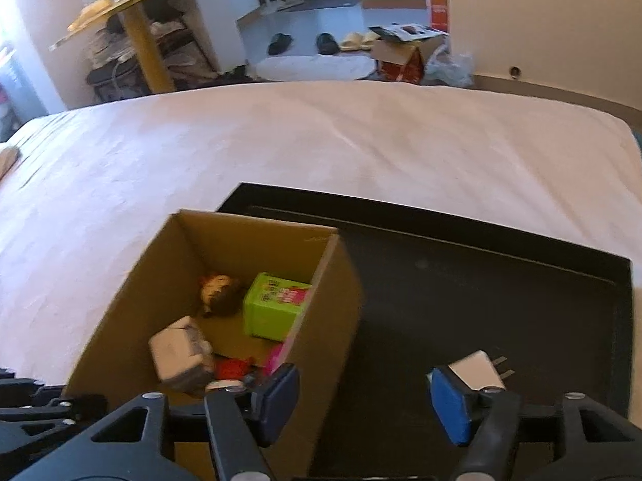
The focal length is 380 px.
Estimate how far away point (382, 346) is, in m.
0.300
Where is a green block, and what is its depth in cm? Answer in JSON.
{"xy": [274, 301], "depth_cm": 26.7}
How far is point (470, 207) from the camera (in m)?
0.377
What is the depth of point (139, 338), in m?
0.261
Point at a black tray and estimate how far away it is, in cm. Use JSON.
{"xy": [451, 287], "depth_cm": 32.1}
